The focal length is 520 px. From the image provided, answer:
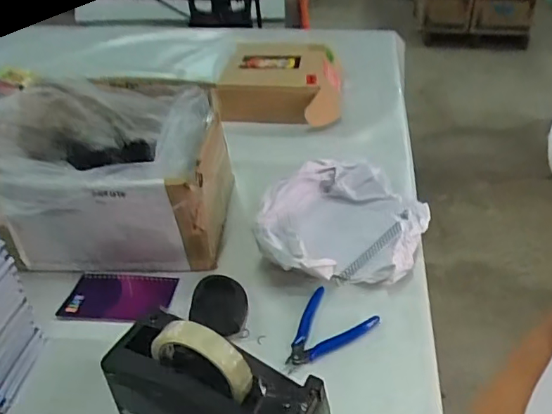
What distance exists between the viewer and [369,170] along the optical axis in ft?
2.66

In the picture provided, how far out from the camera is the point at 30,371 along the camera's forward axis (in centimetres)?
58.9

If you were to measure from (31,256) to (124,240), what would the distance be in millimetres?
148

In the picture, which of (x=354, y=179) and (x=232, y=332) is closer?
(x=232, y=332)

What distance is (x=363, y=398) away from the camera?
1.749 feet

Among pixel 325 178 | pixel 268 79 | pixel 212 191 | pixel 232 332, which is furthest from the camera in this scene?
pixel 268 79

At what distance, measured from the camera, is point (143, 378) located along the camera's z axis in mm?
469

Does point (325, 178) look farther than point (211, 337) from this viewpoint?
Yes

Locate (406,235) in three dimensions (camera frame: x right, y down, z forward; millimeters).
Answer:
(169, 37, 662)

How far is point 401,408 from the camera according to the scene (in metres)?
0.53

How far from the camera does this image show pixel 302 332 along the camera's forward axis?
59.2cm

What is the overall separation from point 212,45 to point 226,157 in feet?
4.82

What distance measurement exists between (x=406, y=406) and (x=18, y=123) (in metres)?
0.67

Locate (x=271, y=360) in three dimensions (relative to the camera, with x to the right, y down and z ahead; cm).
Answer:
(-0.5, 17.0, 57.6)

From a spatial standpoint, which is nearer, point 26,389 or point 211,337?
point 211,337

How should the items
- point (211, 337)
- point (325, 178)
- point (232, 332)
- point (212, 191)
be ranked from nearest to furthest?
point (211, 337) < point (232, 332) < point (212, 191) < point (325, 178)

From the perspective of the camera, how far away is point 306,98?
1.01 metres

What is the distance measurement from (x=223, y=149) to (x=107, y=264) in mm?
234

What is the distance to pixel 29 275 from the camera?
2.399ft

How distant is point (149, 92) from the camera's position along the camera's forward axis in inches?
33.06

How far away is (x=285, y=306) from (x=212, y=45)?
1707 mm

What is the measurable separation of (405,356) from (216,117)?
1.316ft

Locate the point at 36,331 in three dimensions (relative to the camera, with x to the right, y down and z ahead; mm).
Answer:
(-272, 142, 613)
